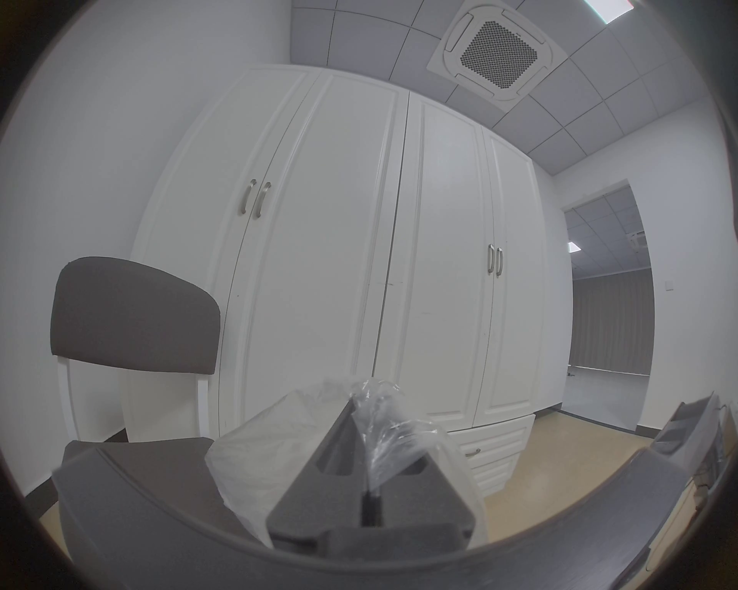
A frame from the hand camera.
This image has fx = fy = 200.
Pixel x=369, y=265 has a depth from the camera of 20.9 inches.
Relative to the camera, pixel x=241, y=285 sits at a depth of 17.7 inches.
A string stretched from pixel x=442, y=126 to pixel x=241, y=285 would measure 38.0 inches.
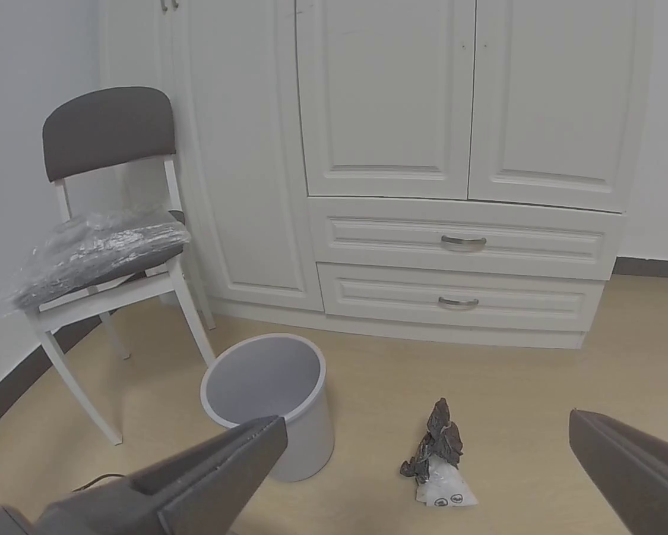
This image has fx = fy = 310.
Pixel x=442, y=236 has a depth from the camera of 27.6 inches.
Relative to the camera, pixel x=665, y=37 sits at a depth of 21.4 inches.
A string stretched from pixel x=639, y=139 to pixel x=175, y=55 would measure 47.4 inches.
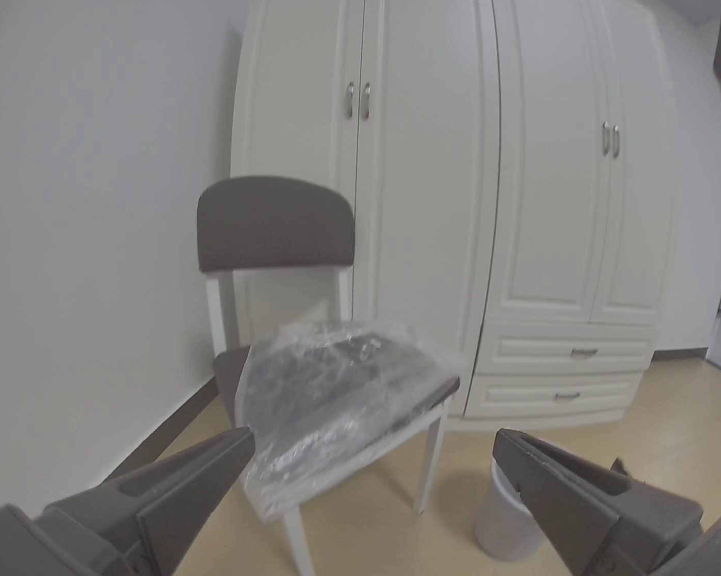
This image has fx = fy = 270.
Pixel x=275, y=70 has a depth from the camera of 26.1 inches.
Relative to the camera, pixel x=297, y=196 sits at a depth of 23.5 inches.
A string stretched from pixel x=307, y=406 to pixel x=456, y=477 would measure 25.7 inches.
